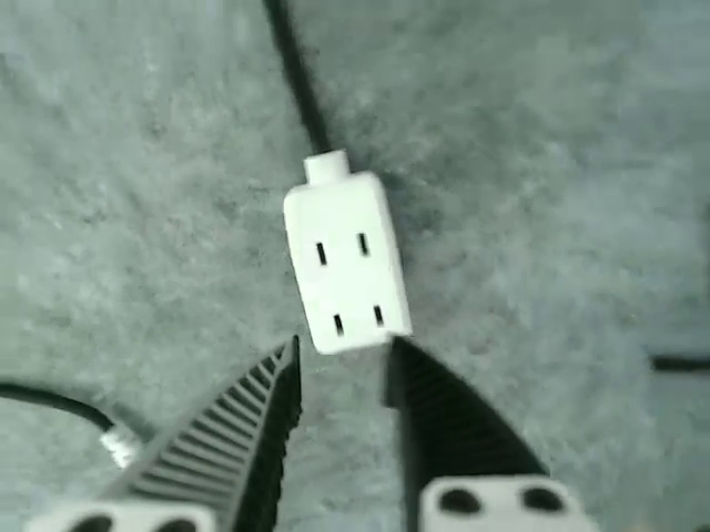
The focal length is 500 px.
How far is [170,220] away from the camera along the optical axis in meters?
0.153

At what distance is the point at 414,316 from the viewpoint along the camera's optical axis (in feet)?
0.540

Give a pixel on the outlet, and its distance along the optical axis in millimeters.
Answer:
(345,261), 137 millimeters

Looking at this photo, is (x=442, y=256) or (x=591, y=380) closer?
(x=442, y=256)

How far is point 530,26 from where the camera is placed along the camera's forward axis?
125mm

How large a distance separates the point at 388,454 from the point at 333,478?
2.3 centimetres

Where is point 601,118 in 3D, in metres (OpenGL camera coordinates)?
(0.068, 0.037, -0.133)

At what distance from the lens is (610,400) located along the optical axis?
179 mm

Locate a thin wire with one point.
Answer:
(112, 444)

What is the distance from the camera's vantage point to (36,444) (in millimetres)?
191

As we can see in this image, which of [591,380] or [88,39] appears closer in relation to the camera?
[88,39]

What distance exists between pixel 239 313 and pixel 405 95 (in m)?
0.086

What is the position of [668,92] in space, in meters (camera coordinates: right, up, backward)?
(0.083, 0.043, -0.130)

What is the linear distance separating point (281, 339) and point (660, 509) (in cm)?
16.8

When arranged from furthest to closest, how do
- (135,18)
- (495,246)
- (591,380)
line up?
(591,380) > (495,246) > (135,18)

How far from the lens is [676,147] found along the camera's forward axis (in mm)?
136

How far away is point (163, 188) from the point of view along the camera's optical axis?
0.488 ft

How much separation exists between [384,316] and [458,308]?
0.110 ft

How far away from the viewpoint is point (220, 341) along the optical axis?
17.0 cm
